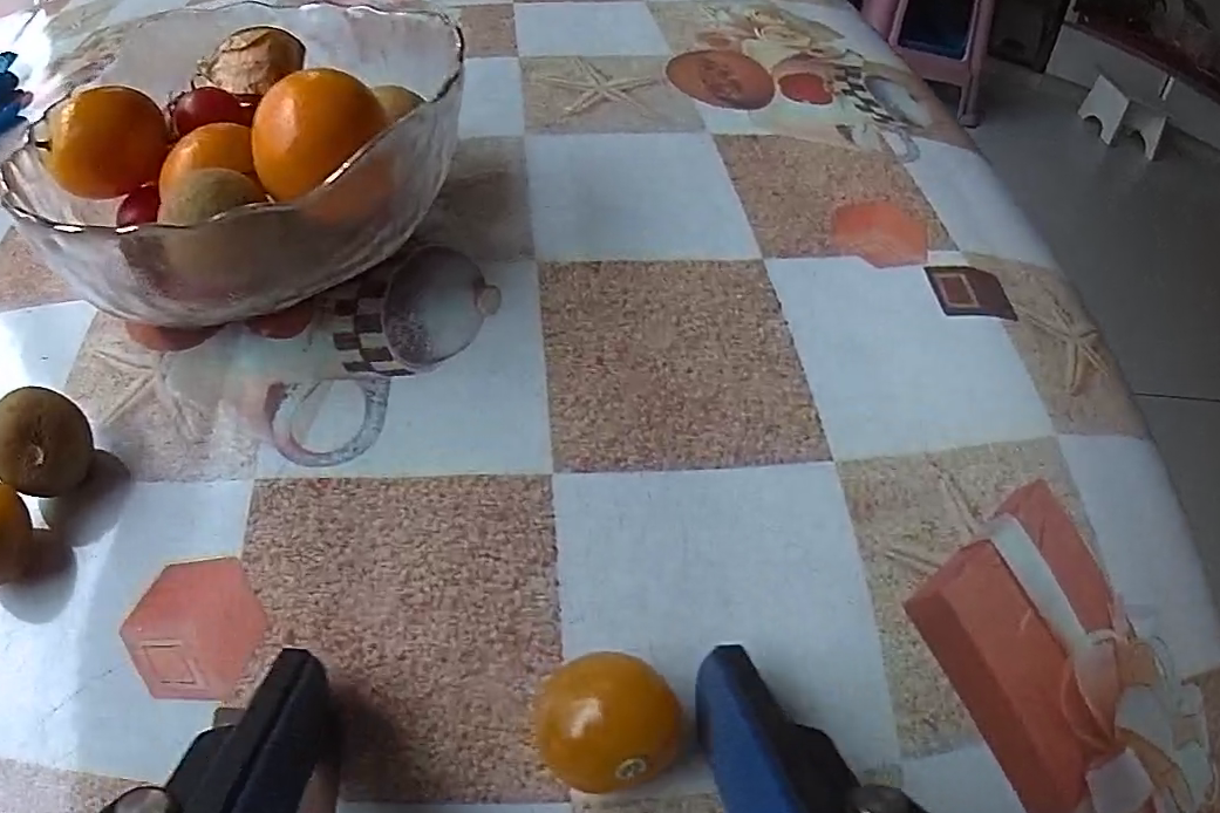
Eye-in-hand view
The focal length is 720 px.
The small orange fruit is approximately 0.9 inches in width.
